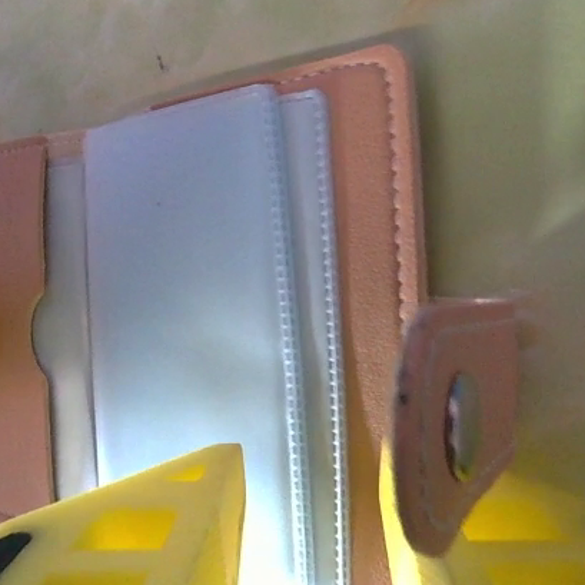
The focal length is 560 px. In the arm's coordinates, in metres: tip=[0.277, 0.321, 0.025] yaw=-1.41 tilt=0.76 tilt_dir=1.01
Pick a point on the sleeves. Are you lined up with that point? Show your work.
Sleeves: at (185, 306)
Going straight down, the gripper lands at: (336, 454)
Error right in the image ≈ -0.031 m
Error up in the image ≈ 0.026 m
Image right, in the arm's axes = (cos(yaw), sin(yaw)) = (cos(-1.41), sin(-1.41)) = (0.160, -0.987)
Image up, in the arm's axes = (-sin(yaw), cos(yaw)) = (0.987, 0.160)
Move = error right × image right + error up × image up = -0.031 × (0.160, -0.987) + 0.026 × (0.987, 0.160) = (0.021, 0.035) m
Target = tip + move = (0.277, 0.321) + (0.021, 0.035) = (0.298, 0.356) m
Length of the move = √(0.021² + 0.035²) = 0.041 m
Lined up (within 0.02 m)? 0.041 ≥ 0.02, so no
